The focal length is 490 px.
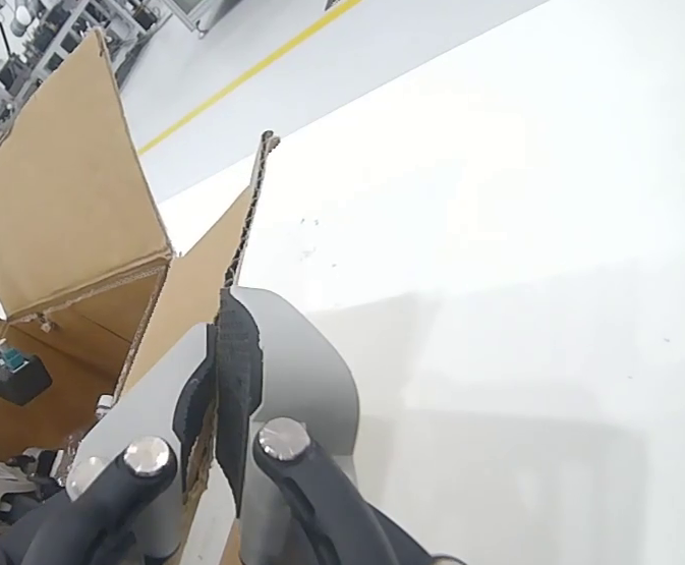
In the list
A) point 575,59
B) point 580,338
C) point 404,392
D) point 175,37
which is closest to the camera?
point 580,338

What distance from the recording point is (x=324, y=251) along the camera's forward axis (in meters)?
0.435

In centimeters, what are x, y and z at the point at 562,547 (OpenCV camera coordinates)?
(9.5, 11.5, 22.4)

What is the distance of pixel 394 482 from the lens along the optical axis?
11.15 inches

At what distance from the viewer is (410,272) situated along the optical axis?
36.4 centimetres

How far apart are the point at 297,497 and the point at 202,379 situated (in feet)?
0.125

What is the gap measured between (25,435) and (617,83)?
1.762ft

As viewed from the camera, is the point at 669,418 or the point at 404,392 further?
the point at 404,392

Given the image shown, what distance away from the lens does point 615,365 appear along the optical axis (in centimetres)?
25.6

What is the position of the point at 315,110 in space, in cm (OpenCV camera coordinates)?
(-11.8, -64.8, 193.0)

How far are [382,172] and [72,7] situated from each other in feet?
17.749

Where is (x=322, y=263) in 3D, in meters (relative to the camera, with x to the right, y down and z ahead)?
(-0.021, -0.016, 0.429)

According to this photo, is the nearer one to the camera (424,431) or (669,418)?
(669,418)

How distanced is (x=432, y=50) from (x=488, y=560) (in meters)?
1.655

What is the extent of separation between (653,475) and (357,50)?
6.491 feet

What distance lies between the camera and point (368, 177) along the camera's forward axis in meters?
0.454

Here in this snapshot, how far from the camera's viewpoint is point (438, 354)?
31.5 centimetres

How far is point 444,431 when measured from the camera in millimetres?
284

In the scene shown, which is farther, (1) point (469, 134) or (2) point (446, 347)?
(1) point (469, 134)

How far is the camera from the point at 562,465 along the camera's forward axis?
0.799ft

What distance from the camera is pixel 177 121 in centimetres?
295.1

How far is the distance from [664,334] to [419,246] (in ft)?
0.524

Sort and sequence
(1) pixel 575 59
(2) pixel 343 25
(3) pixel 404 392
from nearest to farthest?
(3) pixel 404 392
(1) pixel 575 59
(2) pixel 343 25
